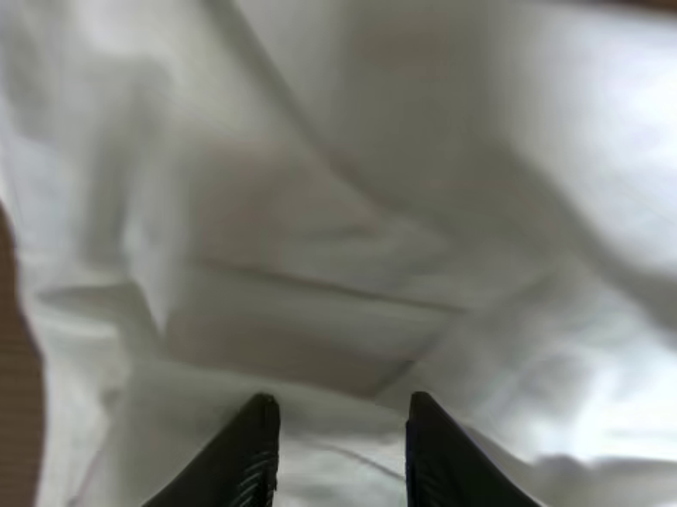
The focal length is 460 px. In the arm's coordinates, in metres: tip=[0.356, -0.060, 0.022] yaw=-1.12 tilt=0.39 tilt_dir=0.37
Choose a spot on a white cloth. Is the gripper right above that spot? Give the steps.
White cloth: at (360, 202)
Where the gripper would land: (326, 375)
Error right in the image ≈ 0.008 m
Error up in the image ≈ 0.046 m
Image right, in the arm's axes = (cos(yaw), sin(yaw)) = (cos(-1.12), sin(-1.12)) = (0.436, -0.900)
Image up, in the arm's axes = (-sin(yaw), cos(yaw)) = (0.900, 0.436)
Move = error right · image right + error up · image up = 0.008 · (0.436, -0.900) + 0.046 · (0.900, 0.436) = (0.045, 0.013) m
Target = tip + move = (0.356, -0.060) + (0.045, 0.013) = (0.401, -0.047) m
Length of the move = √(0.045² + 0.013²) = 0.047 m
Lined up (within 0.02 m)? 0.047 ≥ 0.02, so no
